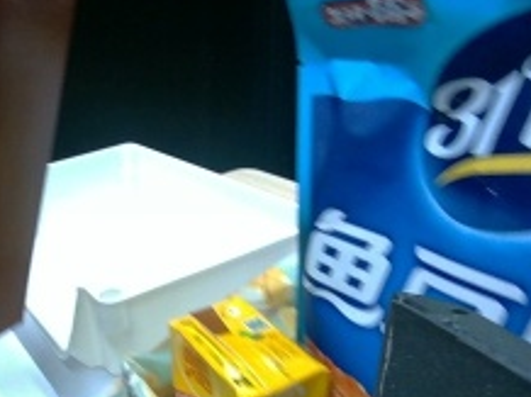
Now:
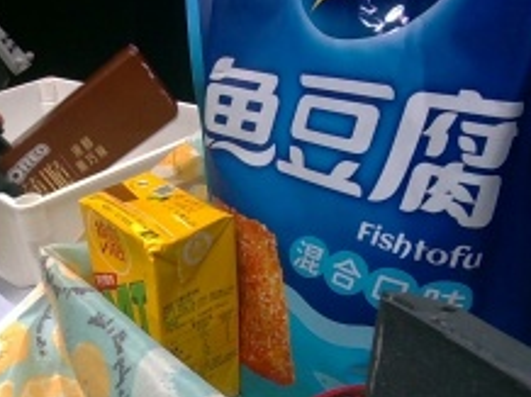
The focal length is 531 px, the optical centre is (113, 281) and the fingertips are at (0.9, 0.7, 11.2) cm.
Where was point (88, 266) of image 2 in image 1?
[168, 380]
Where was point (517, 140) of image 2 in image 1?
out of view
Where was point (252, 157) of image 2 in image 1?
[355, 314]
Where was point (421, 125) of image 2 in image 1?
out of view
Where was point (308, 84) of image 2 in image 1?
[424, 258]
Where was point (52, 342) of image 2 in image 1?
out of view
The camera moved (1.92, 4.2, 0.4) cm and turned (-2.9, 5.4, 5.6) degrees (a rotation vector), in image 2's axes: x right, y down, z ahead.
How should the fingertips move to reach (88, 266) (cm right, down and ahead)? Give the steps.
Same point in image 1: (168, 380)
Lens distortion: small
With the camera's turn undone = (168, 380) rotated by (2.9, -5.4, -5.6) degrees = (126, 349)
Disparity in y = 349 - 266 = 83 px
Pixels from centre = 349 - 281 = 68 px
Depth = (focal length · move down - pixels from centre · move ahead) / disparity = (531 · 4.2 - 68 · 0.4) / 83 = (2230.2 - 27.2) / 83 = 2203 / 83 = 26.5 cm
Right of the camera = (x - centre x) · depth / focal length = (88 - 113) · 26.5 / 531 = -1.2 cm
Down from the camera = (y - centre y) · depth / focal length = (266 - 281) · 26.5 / 531 = -0.7 cm
Offset = (right, down, depth) - fingertips = (-1.2, -0.7, 26.5) - (0.9, 0.7, 11.2) = (-2.1, -1.4, 15.3) cm
Between the fingers? no
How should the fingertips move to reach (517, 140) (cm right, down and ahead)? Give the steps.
Same point in image 1: out of view, so can't triangulate
Depth by eye ≈ 13.4 cm
Right of the camera = (x - centre x) · depth / focal length = (517 - 113) · 13.4 / 531 = 10.2 cm
Down from the camera = (y - centre y) · depth / focal length = (140 - 281) · 13.4 / 531 = -3.6 cm
Offset = (right, down, depth) - fingertips = (10.2, -3.6, 13.4) - (0.9, 0.7, 11.2) = (9.3, -4.3, 2.2) cm
Between the fingers? no
